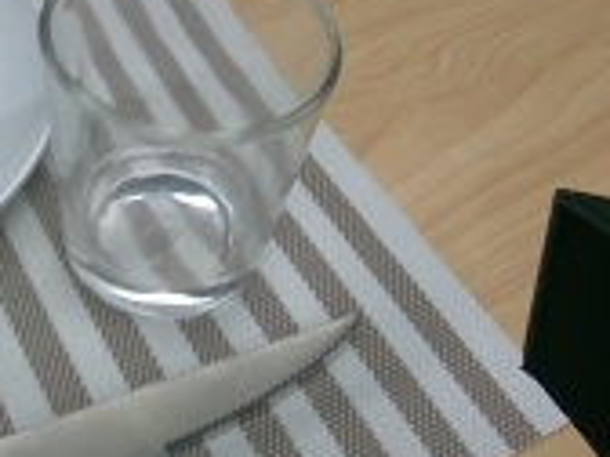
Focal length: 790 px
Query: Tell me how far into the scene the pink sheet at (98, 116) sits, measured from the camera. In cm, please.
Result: I can't spot any pink sheet.
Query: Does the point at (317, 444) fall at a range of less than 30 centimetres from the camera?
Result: Yes.
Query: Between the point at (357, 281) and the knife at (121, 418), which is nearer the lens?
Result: The knife at (121, 418).
